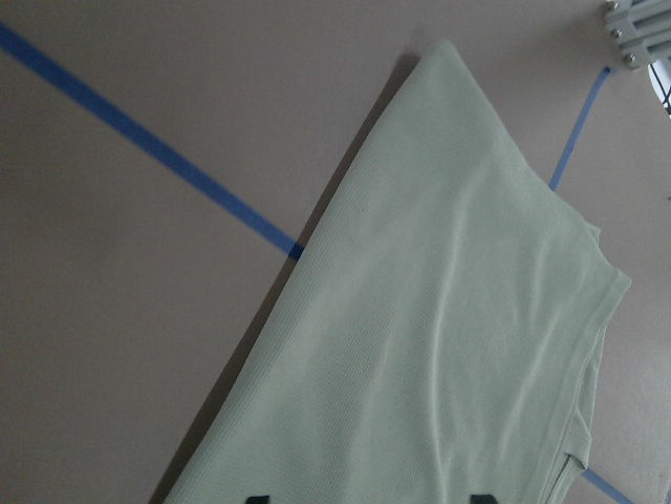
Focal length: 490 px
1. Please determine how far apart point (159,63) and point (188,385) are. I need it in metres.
Straight line: 0.167 metres.
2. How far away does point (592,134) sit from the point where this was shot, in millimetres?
It's roughly 466 millimetres from the lens.
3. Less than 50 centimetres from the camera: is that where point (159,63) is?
yes
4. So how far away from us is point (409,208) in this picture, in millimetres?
Approximately 340 millimetres.
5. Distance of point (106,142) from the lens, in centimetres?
Its depth is about 23.5 centimetres.
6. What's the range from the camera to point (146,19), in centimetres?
That's 24.5 centimetres.
